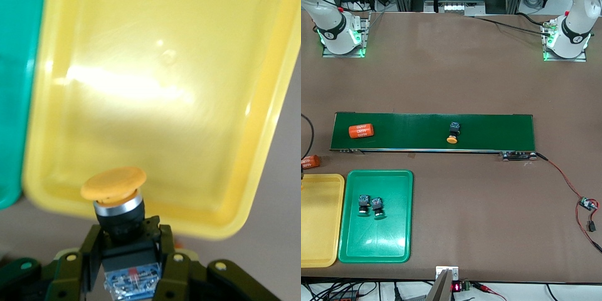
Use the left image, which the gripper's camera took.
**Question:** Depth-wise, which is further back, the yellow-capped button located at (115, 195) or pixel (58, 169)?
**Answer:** pixel (58, 169)

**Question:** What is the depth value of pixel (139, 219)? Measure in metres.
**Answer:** 0.145 m

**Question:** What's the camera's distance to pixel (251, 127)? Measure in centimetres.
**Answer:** 29.0 cm

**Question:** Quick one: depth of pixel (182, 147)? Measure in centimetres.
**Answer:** 30.0 cm

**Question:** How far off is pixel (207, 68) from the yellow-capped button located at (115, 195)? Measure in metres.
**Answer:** 0.209 m

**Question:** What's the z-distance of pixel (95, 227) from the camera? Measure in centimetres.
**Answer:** 15.2 cm

